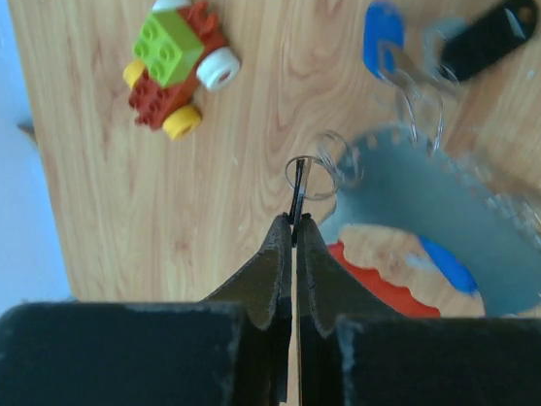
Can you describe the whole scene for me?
A dark two-fingered gripper reaches over a light wooden surface, with thin metal rings at its tips. A small toy car made of colourful building bricks sits at the upper left. On the right are a curved grey-blue piece, a red piece with a bumpy edge, and some blue and black items near metal rings.

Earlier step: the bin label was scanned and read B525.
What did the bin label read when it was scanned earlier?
B525

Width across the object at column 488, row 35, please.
2.1 centimeters

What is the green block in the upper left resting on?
The green block is on top of a red brick base with wheels.

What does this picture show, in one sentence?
It shows a gripper above a wooden surface scattered with a toy brick car, metal rings and several colourful pieces.

